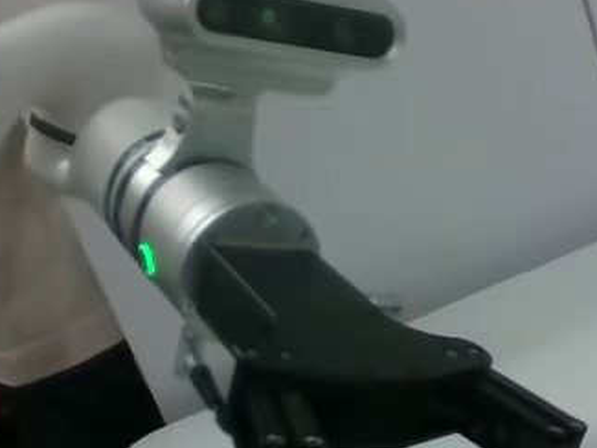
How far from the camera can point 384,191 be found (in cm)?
82.3

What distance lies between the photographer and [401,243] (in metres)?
0.833

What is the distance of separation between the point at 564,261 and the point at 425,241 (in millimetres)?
106

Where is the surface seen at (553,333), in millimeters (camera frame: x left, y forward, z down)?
(-154, 667, 66)

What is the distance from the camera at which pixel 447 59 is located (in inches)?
31.77

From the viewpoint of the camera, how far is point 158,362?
0.825 meters

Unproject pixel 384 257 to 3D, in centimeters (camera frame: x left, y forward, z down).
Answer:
(-6.5, 83.4, 2.5)

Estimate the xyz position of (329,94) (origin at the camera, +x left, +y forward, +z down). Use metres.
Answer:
(-0.022, 0.802, -0.092)

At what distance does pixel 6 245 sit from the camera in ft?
2.737

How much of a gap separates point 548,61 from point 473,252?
0.149 m

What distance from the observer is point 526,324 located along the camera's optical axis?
0.699 meters

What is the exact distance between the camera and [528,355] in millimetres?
648

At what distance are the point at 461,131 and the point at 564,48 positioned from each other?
0.093 m

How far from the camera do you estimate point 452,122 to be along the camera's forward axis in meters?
0.818

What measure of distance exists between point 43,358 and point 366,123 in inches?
12.00

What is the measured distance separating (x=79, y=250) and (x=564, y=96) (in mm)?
376

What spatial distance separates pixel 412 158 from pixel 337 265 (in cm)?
9.6

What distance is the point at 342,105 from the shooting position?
31.76 inches
